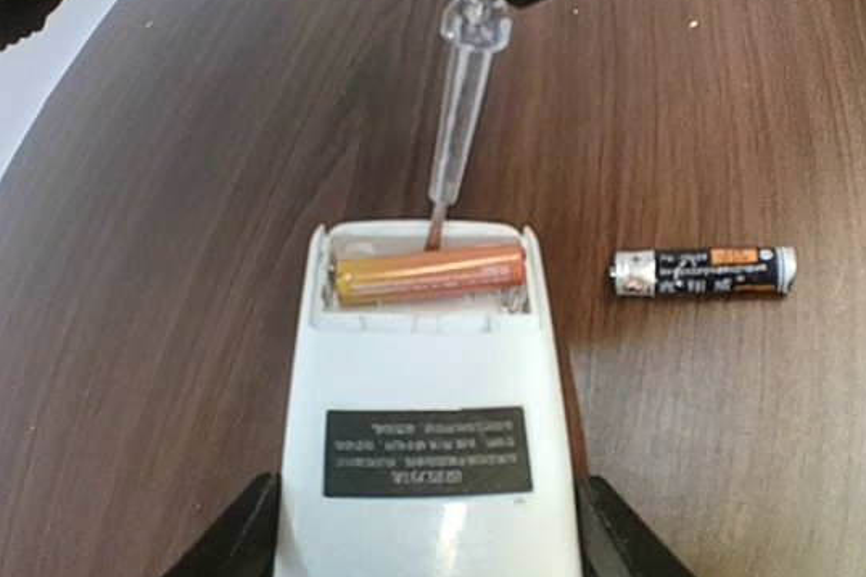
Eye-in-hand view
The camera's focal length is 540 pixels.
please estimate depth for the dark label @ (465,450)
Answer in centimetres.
about 8.9 cm
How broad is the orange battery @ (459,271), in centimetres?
about 1.0 cm
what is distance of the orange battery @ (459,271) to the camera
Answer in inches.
about 4.7 in
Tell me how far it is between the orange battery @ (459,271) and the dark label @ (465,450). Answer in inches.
about 1.6 in
